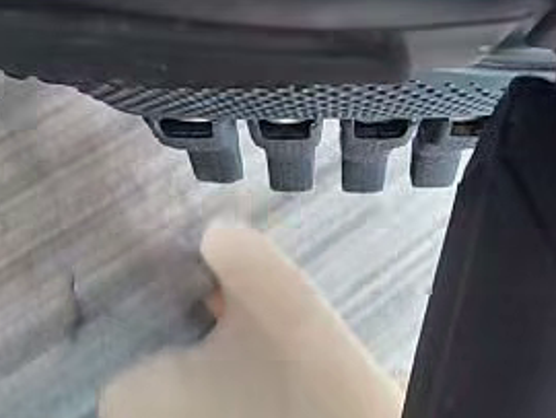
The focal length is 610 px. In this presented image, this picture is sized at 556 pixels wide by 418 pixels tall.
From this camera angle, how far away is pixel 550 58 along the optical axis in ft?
0.198

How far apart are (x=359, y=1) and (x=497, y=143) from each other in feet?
0.067

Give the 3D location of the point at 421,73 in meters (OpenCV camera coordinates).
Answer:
(0.017, -0.016, 0.070)

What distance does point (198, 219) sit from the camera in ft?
2.161

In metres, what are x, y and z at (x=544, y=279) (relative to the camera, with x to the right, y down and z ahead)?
(0.023, 0.006, 0.051)

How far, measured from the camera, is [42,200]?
662 mm

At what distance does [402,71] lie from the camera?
0.063 meters

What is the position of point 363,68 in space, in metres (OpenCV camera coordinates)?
(0.009, -0.014, 0.063)

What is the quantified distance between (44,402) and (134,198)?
21.8 centimetres

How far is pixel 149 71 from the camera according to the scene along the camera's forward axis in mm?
69

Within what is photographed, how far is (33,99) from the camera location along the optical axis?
70.4cm

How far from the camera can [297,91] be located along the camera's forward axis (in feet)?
0.261

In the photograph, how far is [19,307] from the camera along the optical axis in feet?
2.059

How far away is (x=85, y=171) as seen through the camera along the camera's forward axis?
67.5 centimetres

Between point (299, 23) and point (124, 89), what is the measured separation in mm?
36
